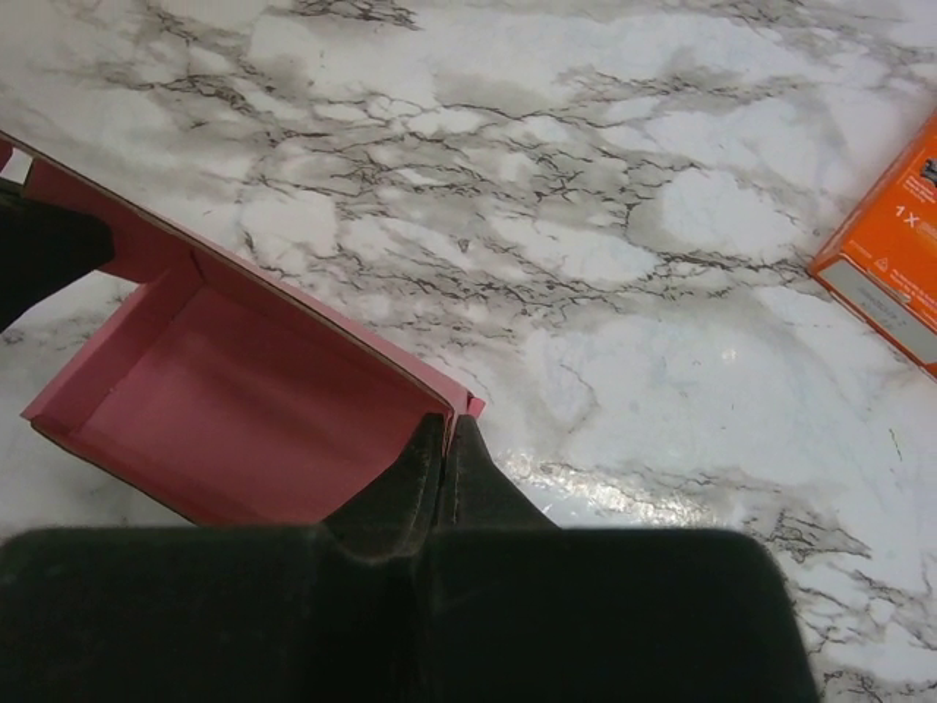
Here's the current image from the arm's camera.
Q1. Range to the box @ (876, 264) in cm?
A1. 23.5

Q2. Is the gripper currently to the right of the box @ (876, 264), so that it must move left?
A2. no

